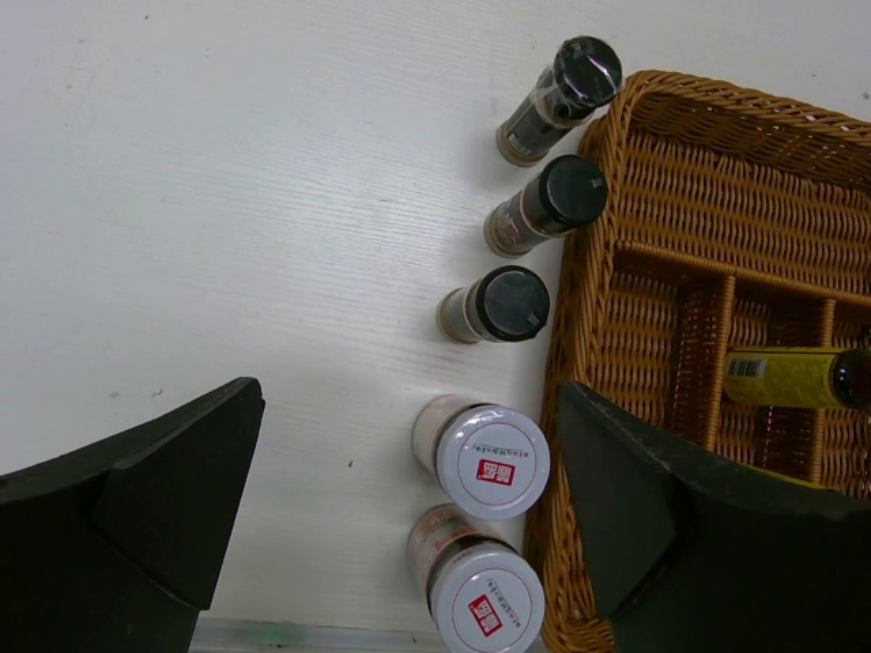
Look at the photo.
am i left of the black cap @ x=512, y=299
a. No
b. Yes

b

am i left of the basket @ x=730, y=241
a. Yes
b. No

a

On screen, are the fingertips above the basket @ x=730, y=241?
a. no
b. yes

a

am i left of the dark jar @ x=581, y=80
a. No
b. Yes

b

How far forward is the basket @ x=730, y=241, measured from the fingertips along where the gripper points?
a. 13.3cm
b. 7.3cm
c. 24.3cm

c

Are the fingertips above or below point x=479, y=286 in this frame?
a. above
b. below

b

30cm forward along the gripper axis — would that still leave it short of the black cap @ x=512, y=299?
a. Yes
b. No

b

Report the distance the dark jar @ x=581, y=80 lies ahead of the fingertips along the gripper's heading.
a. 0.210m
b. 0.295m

a

